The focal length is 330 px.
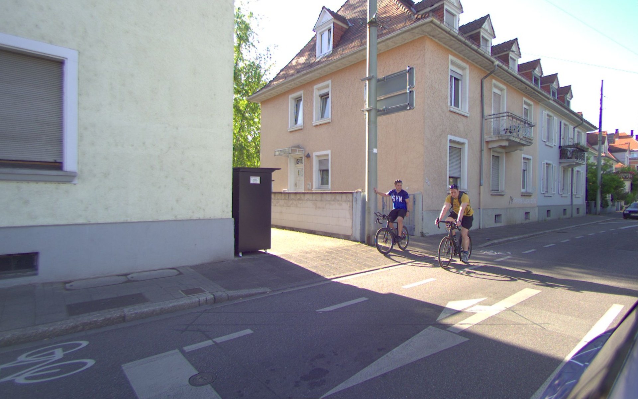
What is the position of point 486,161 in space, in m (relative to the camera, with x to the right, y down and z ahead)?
(8.05, -1.55, 15.45)

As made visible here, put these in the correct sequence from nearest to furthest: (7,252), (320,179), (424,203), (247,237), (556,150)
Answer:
(7,252) → (247,237) → (424,203) → (320,179) → (556,150)

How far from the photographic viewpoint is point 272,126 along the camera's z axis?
65.4ft

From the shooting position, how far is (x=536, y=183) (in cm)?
1994

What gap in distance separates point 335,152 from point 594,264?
34.1 feet

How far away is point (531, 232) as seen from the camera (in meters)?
13.7

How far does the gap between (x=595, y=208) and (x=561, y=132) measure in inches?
523

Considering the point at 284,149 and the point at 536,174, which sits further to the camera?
the point at 536,174

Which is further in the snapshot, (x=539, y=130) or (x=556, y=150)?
(x=556, y=150)

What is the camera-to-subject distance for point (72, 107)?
17.6ft

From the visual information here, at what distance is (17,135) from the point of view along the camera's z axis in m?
5.08

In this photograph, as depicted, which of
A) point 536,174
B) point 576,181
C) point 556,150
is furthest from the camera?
point 576,181

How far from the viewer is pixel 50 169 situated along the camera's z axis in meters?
5.10

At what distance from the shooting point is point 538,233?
13.9m

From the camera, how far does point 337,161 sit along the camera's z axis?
15613 mm

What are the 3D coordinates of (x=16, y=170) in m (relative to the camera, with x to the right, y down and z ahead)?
(-4.39, -0.35, 4.86)

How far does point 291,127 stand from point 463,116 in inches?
343

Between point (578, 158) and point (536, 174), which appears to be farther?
point (578, 158)

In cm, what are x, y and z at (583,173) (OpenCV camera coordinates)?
(2240, -181, 2746)

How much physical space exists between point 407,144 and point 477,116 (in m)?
4.52

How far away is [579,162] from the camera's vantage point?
24.6 m

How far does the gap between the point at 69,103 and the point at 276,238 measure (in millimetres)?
6108

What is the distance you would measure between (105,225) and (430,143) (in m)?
10.7
